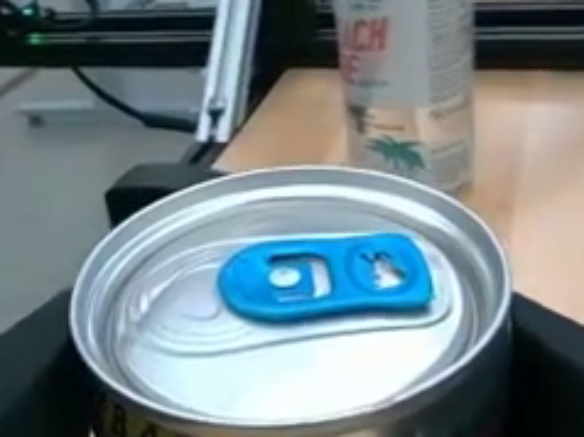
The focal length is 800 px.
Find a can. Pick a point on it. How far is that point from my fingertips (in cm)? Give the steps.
Where the fingertips would meet: pixel (299, 318), depth ≈ 10.9 cm
Can: pixel (290, 300), depth ≈ 9.0 cm
Ahead = object depth - fingertip depth = 9.0 - 10.9 = -1.9 cm
Right of the fingertips ≈ -0.3 cm
Down from the fingertips ≈ -0.5 cm
Total distance = sqrt(ahead^2 + right^2 + down^2) = sqrt((-1.9)^2 + (-0.3)^2 + (-0.5)^2) = 2.0 cm
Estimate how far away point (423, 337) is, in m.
0.085
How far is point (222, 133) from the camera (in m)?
0.445
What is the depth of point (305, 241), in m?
0.099
